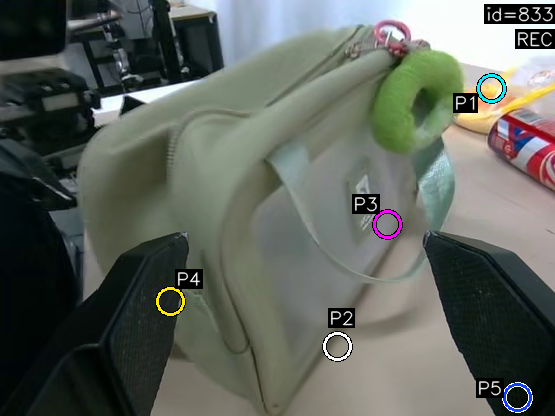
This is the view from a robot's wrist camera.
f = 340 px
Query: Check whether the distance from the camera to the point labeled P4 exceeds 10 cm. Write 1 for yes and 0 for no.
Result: 0
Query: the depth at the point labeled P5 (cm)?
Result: 6.5 cm
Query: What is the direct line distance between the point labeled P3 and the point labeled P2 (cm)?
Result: 9.5 cm
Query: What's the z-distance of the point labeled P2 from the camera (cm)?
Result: 21.6 cm
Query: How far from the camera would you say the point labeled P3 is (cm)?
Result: 25.3 cm
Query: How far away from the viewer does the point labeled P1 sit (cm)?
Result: 46.0 cm
